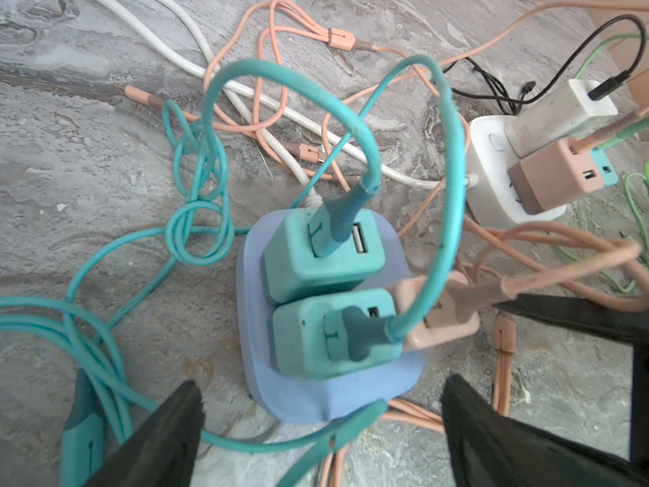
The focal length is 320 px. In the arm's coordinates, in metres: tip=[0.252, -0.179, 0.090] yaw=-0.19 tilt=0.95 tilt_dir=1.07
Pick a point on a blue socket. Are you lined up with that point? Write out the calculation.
Blue socket: pixel (303, 398)
Spot straight below the gripper: (272, 385)
Error right in the picture ~ 0.015 m
Error up in the picture ~ -0.006 m
Picture right, in the arm's axes = (cos(yaw), sin(yaw)) = (cos(-0.19), sin(-0.19)) = (0.982, -0.189)
Picture up, in the arm's axes = (-sin(yaw), cos(yaw)) = (0.189, 0.982)
Move = error right * picture right + error up * picture up = 0.015 * (0.982, -0.189) + (-0.006) * (0.189, 0.982) = (0.014, -0.009) m
New position = tip + move = (0.252, -0.179) + (0.014, -0.009) = (0.266, -0.188) m
Distance to move = sqrt(0.014**2 + (-0.009)**2) = 0.017 m
Lined up (within 0.02 m)? 0.017 < 0.02, so yes
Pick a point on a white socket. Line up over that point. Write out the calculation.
White socket: pixel (486, 203)
Spot straight below the gripper: (272, 385)
Error right in the picture ~ 0.173 m
Error up in the picture ~ 0.117 m
Picture right, in the arm's axes = (cos(yaw), sin(yaw)) = (cos(-0.19), sin(-0.19)) = (0.982, -0.189)
Picture up, in the arm's axes = (-sin(yaw), cos(yaw)) = (0.189, 0.982)
Move = error right * picture right + error up * picture up = 0.173 * (0.982, -0.189) + 0.117 * (0.189, 0.982) = (0.192, 0.082) m
New position = tip + move = (0.252, -0.179) + (0.192, 0.082) = (0.444, -0.097) m
Distance to move = sqrt(0.192**2 + 0.082**2) = 0.209 m
Already lined up (within 0.02 m)? 0.209 >= 0.02, so no
